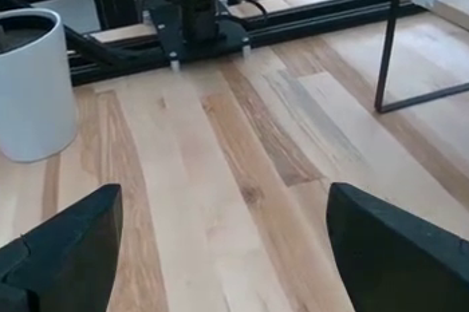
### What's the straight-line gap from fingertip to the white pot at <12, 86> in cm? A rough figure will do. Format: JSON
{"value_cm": 38}

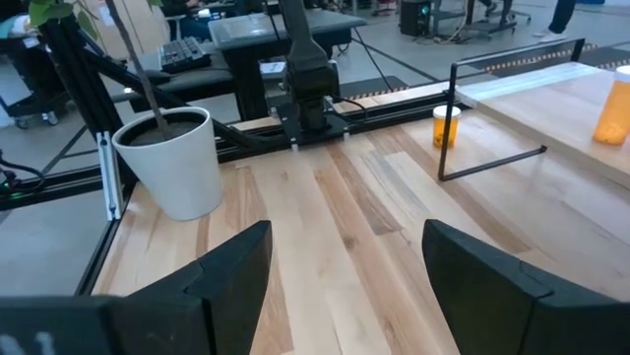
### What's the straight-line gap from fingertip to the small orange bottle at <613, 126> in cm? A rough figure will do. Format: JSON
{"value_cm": 30}

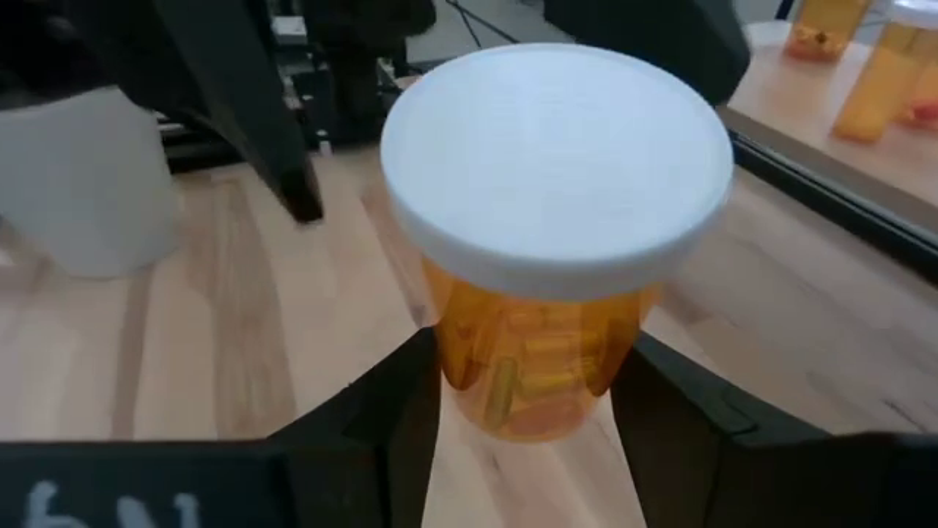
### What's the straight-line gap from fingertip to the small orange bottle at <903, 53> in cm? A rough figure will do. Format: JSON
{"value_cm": 25}

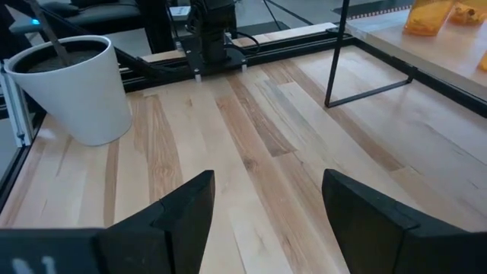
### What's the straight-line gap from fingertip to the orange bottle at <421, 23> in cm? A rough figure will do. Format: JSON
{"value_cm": 32}

